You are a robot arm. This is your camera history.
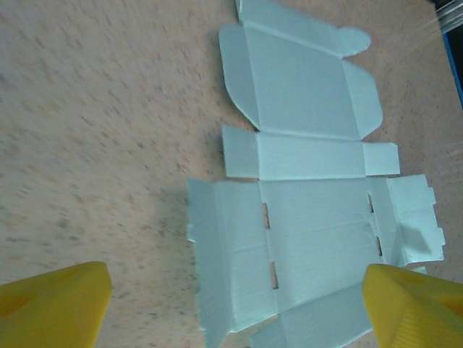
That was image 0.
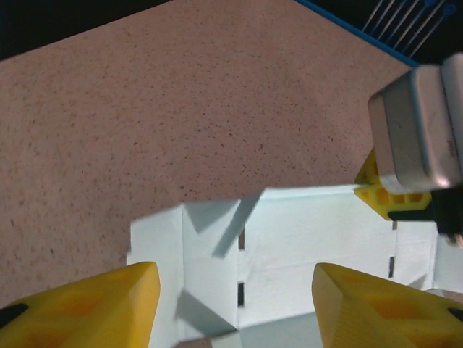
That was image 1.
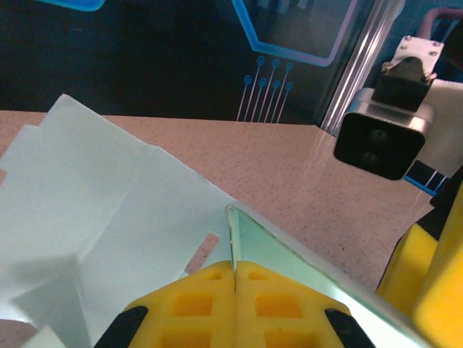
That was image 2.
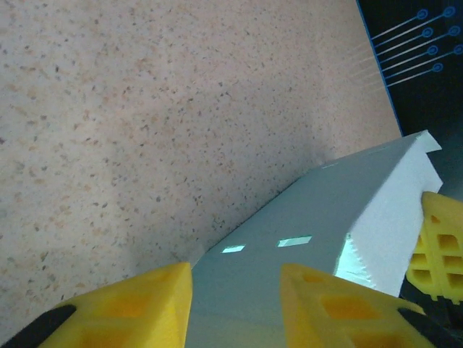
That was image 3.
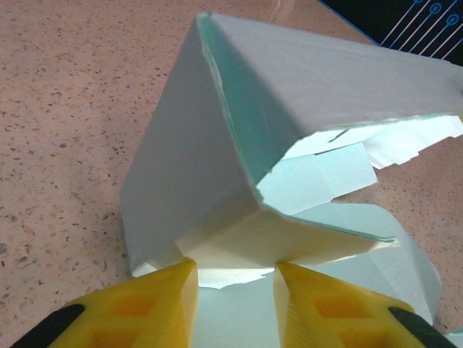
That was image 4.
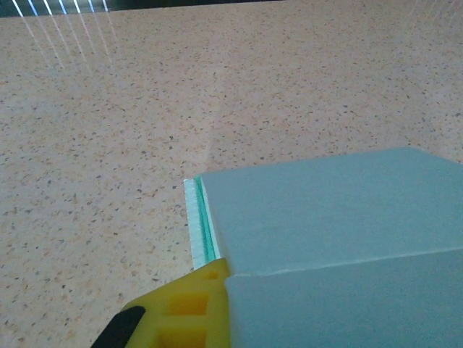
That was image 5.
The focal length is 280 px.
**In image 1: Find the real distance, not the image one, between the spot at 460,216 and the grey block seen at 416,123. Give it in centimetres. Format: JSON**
{"answer_cm": 3.1}

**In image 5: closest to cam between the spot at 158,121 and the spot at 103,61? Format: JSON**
{"answer": "spot at 158,121"}

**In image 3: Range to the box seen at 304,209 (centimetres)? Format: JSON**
{"answer_cm": 17.6}

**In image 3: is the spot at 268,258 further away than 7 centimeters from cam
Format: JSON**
{"answer": true}

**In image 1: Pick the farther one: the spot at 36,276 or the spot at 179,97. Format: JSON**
{"answer": "spot at 179,97"}

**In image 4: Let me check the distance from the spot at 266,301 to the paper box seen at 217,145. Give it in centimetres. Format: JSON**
{"answer_cm": 11.4}

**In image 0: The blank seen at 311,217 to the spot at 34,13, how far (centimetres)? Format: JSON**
{"answer_cm": 24.3}

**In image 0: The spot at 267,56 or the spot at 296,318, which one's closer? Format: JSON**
{"answer": "spot at 296,318"}

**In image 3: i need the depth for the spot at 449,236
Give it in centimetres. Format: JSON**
{"answer_cm": 17.2}

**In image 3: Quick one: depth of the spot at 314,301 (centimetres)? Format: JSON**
{"answer_cm": 6.5}

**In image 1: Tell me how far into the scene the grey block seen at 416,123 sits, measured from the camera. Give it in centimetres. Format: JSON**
{"answer_cm": 9.0}

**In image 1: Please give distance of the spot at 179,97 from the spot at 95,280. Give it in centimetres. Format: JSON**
{"answer_cm": 29.6}

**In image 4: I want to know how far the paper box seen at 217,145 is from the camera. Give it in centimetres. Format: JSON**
{"answer_cm": 6.2}

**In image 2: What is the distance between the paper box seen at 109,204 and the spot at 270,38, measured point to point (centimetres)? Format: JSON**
{"answer_cm": 49.5}

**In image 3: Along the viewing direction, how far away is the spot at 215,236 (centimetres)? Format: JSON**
{"answer_cm": 19.6}

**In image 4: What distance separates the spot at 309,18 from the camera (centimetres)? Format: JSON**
{"answer_cm": 48.7}

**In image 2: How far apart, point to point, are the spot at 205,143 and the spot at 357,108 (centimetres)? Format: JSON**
{"answer_cm": 32.3}

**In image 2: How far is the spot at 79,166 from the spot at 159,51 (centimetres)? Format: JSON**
{"answer_cm": 37.1}

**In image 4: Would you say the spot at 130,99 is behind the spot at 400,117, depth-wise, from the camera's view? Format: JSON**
{"answer": true}

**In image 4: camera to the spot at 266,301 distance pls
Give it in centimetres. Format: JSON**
{"answer_cm": 14.7}

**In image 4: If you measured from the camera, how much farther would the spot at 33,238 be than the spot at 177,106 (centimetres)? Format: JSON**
{"answer_cm": 4.9}

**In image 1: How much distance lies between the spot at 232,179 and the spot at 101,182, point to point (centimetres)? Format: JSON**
{"answer_cm": 12.6}

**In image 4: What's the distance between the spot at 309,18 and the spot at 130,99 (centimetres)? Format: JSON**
{"answer_cm": 41.4}

